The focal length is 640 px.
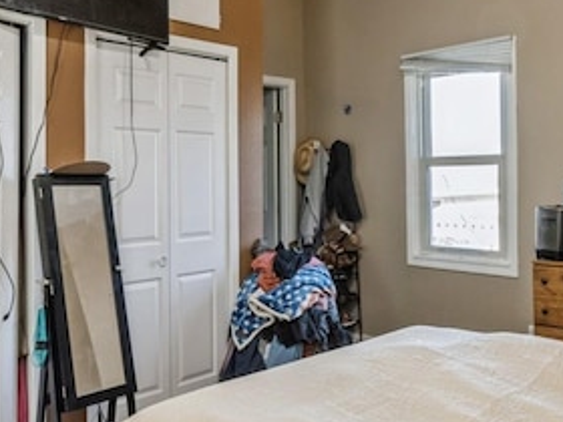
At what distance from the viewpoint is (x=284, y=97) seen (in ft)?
15.9

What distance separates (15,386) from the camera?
3.02 meters

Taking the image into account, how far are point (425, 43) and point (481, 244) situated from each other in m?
1.38

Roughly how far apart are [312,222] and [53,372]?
2.36 m

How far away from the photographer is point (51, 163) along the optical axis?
3.10m

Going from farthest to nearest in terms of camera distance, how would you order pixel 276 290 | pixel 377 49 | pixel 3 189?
pixel 377 49 → pixel 276 290 → pixel 3 189

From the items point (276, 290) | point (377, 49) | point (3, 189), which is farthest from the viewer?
point (377, 49)

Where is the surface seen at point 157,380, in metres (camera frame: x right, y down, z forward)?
(-0.64, 0.90, 3.50)

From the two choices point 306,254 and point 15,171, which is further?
point 306,254

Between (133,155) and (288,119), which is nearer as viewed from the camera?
(133,155)

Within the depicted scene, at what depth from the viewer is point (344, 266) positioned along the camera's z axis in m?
4.59

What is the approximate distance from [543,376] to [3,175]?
237cm

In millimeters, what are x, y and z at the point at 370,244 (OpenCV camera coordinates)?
(655, 238, 4576)

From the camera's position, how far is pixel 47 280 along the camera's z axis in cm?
286

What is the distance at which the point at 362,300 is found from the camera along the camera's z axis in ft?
15.2

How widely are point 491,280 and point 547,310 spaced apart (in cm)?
77

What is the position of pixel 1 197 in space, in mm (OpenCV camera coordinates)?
(-1202, -59, 2923)

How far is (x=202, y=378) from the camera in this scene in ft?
12.3

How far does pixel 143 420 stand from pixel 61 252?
1607 millimetres

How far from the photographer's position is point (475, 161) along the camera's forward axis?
4.03 metres

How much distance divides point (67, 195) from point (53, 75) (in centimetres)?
57

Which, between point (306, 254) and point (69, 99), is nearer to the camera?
point (69, 99)

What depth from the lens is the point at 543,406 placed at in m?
1.44
